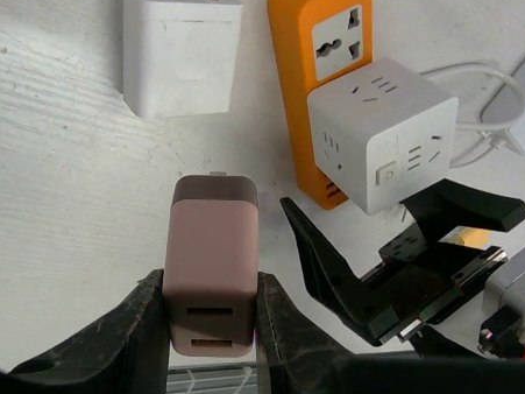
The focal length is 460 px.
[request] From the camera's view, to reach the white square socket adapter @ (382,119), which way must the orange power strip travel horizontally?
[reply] right
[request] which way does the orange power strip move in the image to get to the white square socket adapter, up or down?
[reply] down
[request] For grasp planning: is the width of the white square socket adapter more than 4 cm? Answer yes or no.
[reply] yes
